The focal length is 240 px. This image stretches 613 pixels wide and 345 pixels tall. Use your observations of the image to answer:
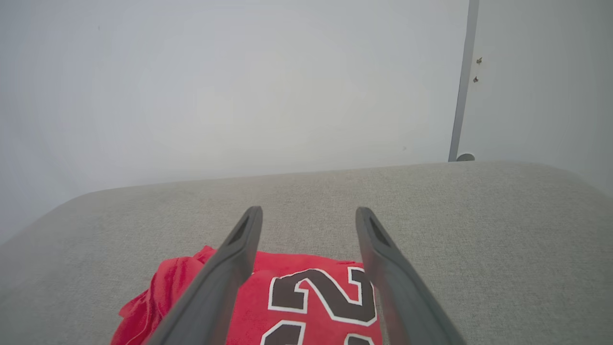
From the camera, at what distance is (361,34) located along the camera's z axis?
0.457m

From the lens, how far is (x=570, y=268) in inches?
7.95

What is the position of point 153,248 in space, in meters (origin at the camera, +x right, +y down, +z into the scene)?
(-0.204, 0.103, 0.315)

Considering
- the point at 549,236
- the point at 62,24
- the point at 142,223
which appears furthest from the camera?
the point at 62,24

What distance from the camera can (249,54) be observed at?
0.511 m

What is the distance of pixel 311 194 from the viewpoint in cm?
36.1

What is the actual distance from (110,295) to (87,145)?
636 millimetres

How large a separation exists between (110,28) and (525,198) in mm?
820

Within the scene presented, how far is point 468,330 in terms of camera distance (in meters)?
0.176

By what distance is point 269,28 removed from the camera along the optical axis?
47.6cm

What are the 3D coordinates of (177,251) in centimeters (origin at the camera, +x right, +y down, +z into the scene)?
(-16.4, 10.2, 30.1)

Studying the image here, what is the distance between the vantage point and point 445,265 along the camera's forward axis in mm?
224

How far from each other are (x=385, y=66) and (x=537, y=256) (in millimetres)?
399

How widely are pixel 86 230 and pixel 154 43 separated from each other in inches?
16.03

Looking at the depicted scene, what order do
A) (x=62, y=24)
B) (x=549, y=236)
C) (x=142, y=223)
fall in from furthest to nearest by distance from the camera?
(x=62, y=24) → (x=142, y=223) → (x=549, y=236)

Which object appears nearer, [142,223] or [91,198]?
[142,223]

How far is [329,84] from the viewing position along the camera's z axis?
0.517 metres

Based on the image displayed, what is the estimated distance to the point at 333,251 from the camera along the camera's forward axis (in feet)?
0.841

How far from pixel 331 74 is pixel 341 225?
0.350m

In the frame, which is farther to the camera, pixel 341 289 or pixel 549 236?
pixel 549 236

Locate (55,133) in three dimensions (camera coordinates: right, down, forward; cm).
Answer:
(-73.0, -11.1, 66.1)

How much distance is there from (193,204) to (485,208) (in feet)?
1.383

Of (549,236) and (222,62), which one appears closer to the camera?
(549,236)
